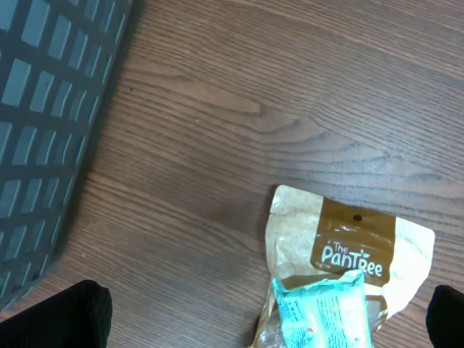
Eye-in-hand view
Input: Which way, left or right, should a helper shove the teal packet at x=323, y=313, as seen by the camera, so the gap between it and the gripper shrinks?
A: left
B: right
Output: A
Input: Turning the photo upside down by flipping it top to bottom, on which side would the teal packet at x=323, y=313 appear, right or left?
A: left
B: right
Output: B
